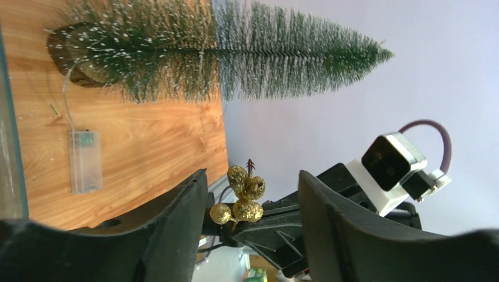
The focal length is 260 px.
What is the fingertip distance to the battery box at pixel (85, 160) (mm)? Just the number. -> 264
